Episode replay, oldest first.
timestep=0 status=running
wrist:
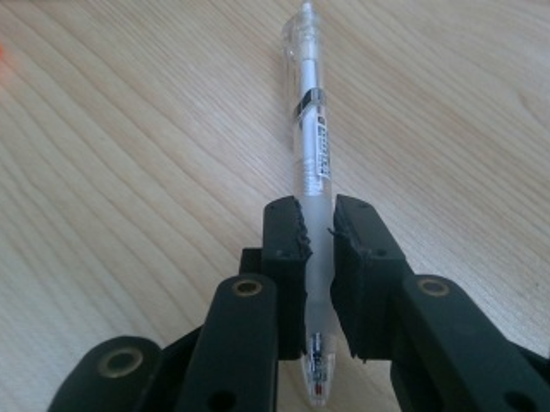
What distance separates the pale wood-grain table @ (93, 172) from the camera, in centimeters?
15.0 cm

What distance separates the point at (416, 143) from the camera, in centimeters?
14.2 cm

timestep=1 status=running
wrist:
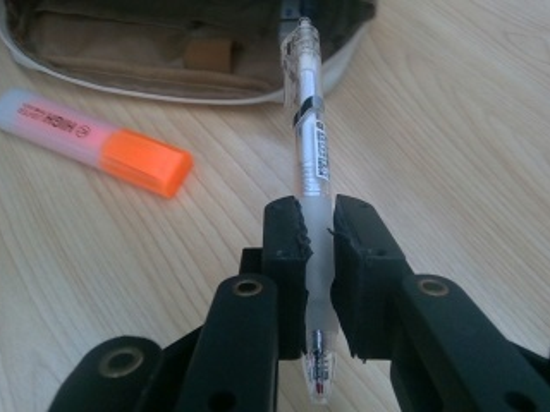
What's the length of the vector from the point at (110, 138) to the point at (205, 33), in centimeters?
7.9 cm

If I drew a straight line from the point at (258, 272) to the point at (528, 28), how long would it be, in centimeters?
22.0 cm

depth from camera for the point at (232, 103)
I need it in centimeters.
19.3 cm

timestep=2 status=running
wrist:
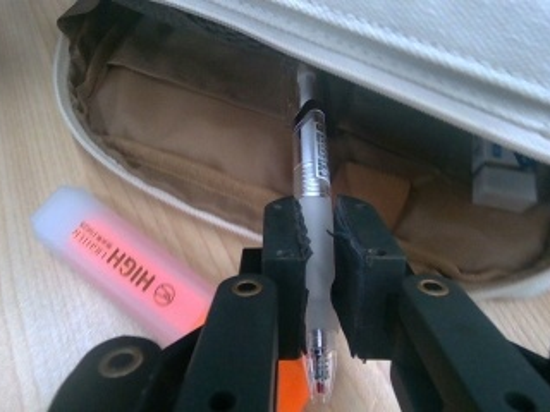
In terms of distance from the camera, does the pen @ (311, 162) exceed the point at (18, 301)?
no

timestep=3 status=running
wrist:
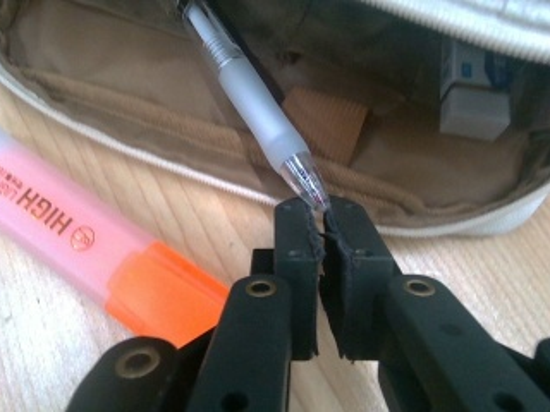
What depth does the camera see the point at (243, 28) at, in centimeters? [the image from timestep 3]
13.4 cm

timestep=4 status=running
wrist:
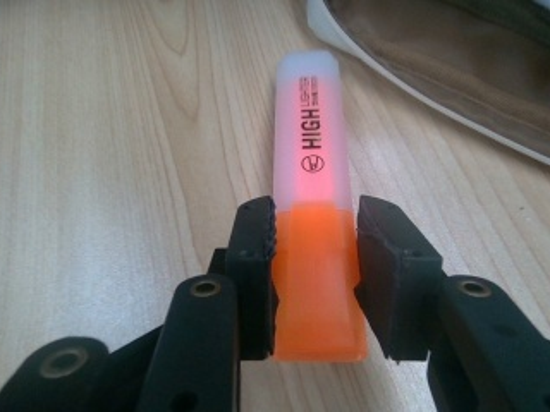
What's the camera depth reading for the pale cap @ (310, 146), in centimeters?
10.6 cm

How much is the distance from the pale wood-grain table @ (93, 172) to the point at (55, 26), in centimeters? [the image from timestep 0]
8.5 cm

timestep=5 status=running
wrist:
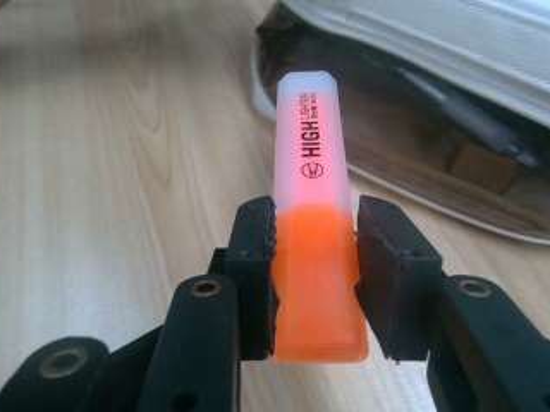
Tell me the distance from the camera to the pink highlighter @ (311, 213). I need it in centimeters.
9.0 cm

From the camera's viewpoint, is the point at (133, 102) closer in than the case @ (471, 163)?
no

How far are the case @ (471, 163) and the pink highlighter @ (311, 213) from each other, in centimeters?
12.3 cm

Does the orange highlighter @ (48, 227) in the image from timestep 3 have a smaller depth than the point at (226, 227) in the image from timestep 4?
yes

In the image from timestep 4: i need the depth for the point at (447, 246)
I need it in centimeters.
12.7 cm

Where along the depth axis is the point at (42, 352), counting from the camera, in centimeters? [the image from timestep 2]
13.5 cm

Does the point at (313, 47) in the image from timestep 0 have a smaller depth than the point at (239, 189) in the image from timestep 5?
yes

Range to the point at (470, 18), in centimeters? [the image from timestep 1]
21.0 cm

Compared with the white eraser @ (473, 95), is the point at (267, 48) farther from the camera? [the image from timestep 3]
yes

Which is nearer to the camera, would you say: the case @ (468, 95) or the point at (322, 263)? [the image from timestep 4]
the point at (322, 263)

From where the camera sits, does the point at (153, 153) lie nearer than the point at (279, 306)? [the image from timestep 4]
no

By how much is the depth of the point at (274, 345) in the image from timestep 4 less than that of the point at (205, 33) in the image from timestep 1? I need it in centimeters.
13.7 cm

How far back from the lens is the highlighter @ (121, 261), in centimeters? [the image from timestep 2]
13.1 cm

